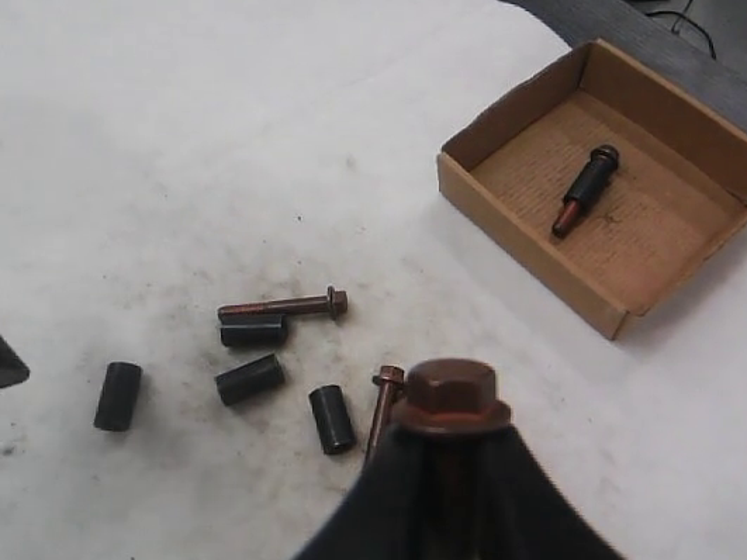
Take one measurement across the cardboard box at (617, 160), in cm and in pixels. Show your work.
Real size ≈ 16.0 cm
Endpoints: (524, 268), (680, 89)
Size in pixels = √((680 - 524)² + (268 - 89)²) = 237 px
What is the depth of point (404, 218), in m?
0.449
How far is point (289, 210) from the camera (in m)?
0.448
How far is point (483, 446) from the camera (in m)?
0.107
